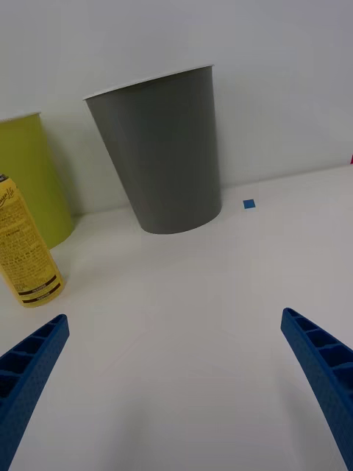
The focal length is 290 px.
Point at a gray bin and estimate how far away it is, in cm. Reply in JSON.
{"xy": [162, 155], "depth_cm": 41.9}
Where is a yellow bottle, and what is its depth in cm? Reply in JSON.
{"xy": [25, 254], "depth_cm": 34.8}
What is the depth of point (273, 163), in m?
0.594
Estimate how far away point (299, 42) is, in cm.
48.9
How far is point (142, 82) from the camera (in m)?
0.364
